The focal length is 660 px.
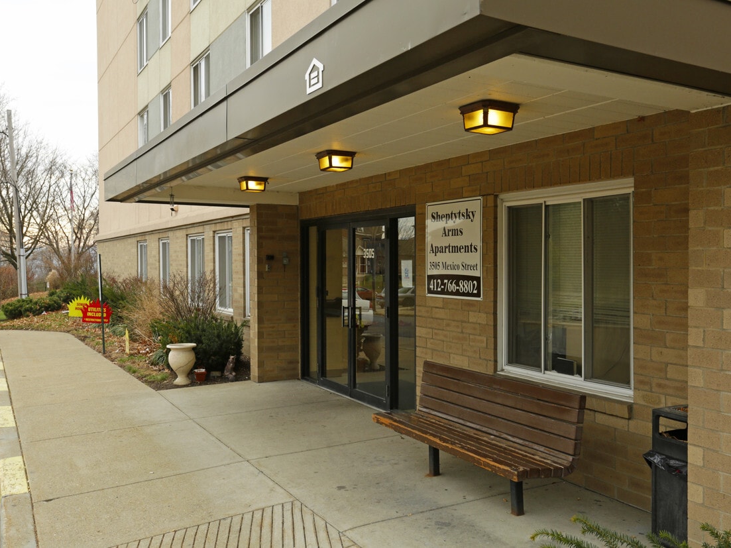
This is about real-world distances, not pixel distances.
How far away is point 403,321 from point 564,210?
266 cm

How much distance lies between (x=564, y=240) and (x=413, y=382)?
9.10ft

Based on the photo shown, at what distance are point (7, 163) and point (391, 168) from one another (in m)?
28.6

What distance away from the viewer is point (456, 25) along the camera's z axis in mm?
2641

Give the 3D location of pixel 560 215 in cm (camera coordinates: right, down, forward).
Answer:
(167, -50, 559)

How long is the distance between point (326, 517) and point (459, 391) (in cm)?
164

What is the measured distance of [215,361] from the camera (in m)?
10.4

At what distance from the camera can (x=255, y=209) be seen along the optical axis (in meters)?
9.78

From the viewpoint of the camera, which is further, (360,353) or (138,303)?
(138,303)

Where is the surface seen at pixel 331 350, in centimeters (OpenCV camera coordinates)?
(-48, 110, 944)

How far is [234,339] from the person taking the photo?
35.2 ft

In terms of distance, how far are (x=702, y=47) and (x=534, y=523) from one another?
10.6ft

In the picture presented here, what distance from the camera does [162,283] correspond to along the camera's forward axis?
1401 centimetres

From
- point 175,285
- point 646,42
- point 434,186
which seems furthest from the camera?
point 175,285

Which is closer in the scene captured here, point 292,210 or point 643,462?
point 643,462

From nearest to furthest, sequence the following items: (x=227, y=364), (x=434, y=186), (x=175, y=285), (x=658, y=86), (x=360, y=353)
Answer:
1. (x=658, y=86)
2. (x=434, y=186)
3. (x=360, y=353)
4. (x=227, y=364)
5. (x=175, y=285)

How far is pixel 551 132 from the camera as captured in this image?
16.9 ft

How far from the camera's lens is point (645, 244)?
15.2 feet

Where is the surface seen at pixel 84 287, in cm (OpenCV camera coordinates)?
(-946, 47, 2231)

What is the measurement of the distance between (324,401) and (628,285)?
4696 millimetres

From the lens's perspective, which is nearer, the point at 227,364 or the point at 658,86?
the point at 658,86

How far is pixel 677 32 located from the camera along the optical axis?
2.93 metres

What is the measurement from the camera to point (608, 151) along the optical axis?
16.0 ft
